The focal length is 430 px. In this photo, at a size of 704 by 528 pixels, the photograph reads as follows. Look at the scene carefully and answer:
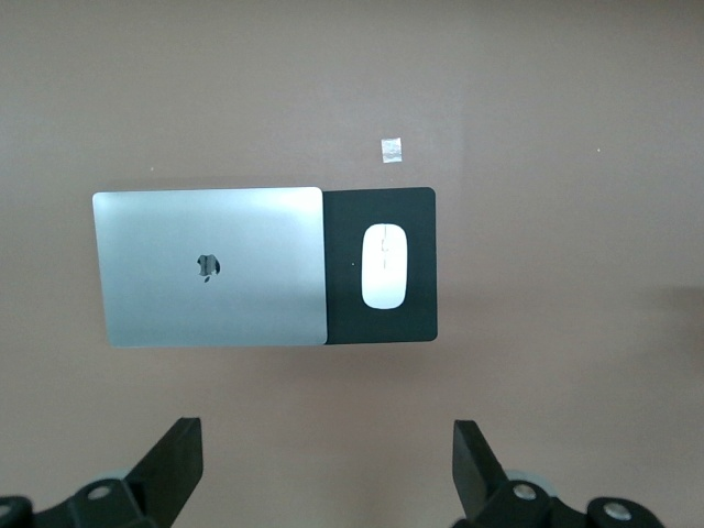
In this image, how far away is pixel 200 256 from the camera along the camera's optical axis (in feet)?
1.84

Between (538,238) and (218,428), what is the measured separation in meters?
0.52

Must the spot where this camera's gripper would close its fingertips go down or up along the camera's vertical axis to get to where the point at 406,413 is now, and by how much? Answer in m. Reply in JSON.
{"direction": "down", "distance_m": 0.141}

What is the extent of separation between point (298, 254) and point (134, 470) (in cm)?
44.8

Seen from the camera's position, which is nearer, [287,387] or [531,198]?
[531,198]

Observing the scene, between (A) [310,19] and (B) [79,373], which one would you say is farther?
(B) [79,373]

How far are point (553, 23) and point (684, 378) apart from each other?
50.5 centimetres

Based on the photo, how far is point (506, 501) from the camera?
0.10 meters

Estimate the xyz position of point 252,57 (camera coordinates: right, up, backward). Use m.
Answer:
(-0.130, 0.267, -0.536)

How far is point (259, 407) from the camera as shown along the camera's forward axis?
23.69 inches

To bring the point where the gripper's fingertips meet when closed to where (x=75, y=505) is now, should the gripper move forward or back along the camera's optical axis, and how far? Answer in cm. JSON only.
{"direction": "back", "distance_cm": 6.4}

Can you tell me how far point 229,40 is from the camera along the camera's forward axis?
0.53m

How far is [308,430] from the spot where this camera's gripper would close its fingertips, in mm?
475

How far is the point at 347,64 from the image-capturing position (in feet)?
1.76

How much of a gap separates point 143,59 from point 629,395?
79.0 centimetres

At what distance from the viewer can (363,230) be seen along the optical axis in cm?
56.2

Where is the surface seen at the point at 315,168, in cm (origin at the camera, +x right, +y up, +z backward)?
(-5.2, 13.0, -55.4)

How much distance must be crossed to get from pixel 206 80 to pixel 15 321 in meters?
0.43

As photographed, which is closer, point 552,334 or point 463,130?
point 463,130

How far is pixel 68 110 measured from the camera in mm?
550

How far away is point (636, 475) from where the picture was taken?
0.60 meters

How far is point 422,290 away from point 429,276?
2.1 centimetres

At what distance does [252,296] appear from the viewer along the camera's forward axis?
0.57 metres

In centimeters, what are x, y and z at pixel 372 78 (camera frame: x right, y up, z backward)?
(2.1, 24.0, -53.7)

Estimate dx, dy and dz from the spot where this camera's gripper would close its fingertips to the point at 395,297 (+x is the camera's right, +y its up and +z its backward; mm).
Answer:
(64, 24, -408)
